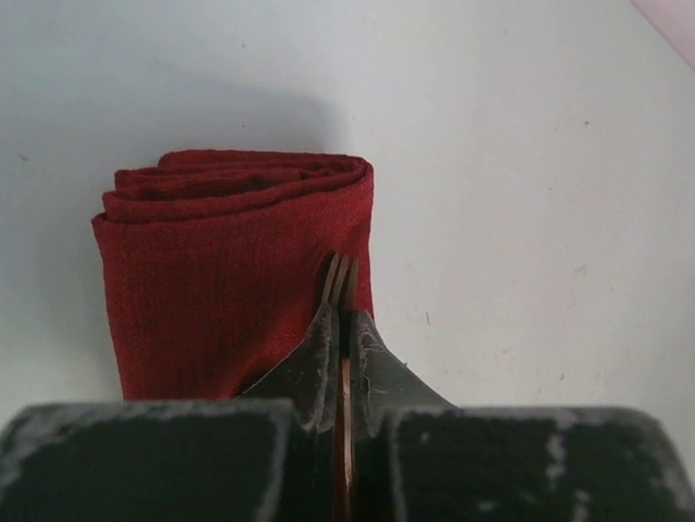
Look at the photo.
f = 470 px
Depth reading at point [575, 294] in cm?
Around 29.7 cm.

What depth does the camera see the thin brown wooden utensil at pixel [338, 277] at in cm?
Around 14.2 cm.

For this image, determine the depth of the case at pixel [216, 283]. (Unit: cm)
Around 12.4 cm.

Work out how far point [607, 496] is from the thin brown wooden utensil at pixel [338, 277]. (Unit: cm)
Around 11.5 cm.

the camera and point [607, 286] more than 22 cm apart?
Yes.

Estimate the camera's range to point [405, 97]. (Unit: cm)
Around 19.0 cm.

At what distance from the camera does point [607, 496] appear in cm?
Around 3.0 cm.

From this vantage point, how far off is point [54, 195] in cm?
Around 12.1 cm.

